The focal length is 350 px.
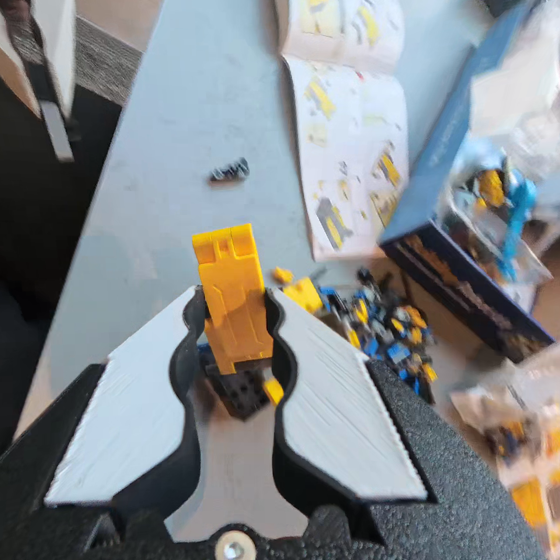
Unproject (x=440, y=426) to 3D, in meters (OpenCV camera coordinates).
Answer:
(0.035, 0.033, 0.078)

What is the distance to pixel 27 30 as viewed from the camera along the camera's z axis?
2.649ft

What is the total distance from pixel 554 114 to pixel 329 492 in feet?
1.81

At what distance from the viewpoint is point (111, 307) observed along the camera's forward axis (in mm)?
224

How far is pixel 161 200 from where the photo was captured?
10.15 inches

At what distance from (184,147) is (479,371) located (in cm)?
36.3

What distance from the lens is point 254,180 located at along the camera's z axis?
301mm

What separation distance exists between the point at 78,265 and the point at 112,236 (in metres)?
0.03

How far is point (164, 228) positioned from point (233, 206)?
60 mm

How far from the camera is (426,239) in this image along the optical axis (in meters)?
0.32

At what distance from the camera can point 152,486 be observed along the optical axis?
5.8 centimetres

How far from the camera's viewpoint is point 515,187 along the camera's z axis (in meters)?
0.41

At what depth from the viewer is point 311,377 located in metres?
0.09

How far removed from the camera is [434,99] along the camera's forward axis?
432mm

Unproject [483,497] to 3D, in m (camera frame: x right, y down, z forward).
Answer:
(0.036, 0.040, 0.064)

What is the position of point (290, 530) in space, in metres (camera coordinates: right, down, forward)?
(0.007, 0.194, 0.251)

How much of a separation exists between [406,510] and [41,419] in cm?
7.6
